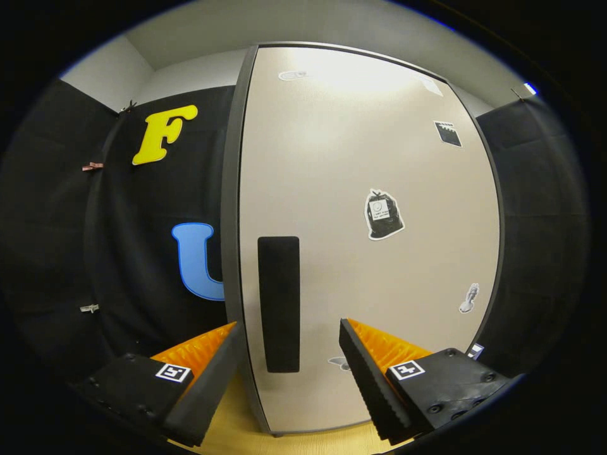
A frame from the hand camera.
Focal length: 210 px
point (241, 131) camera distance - 17.7cm.
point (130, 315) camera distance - 53.3cm.
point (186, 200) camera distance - 63.6cm.
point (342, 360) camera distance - 17.7cm.
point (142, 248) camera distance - 58.5cm.
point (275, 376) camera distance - 17.1cm.
